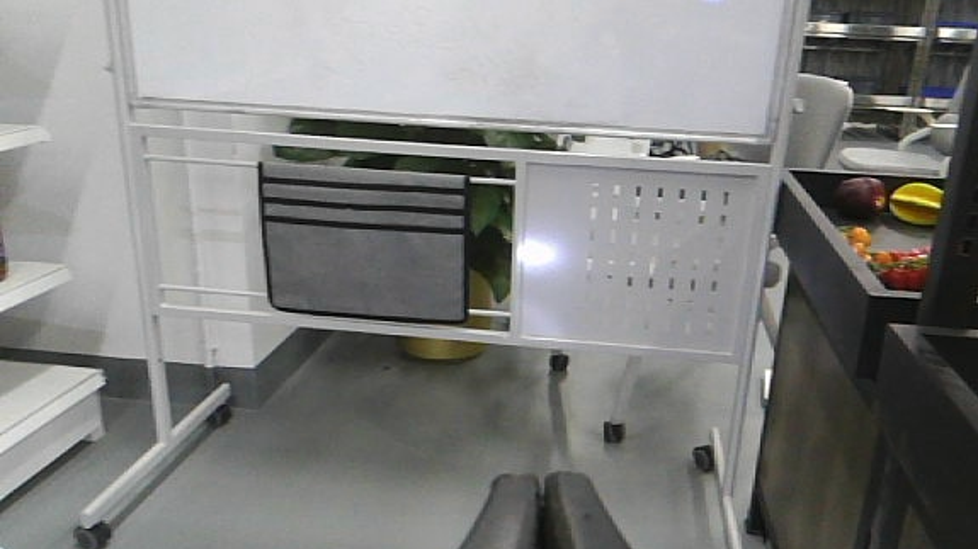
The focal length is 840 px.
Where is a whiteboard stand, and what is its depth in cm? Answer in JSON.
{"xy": [640, 250], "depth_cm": 158.0}
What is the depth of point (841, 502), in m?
1.151
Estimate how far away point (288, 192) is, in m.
1.604
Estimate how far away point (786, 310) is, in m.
1.592
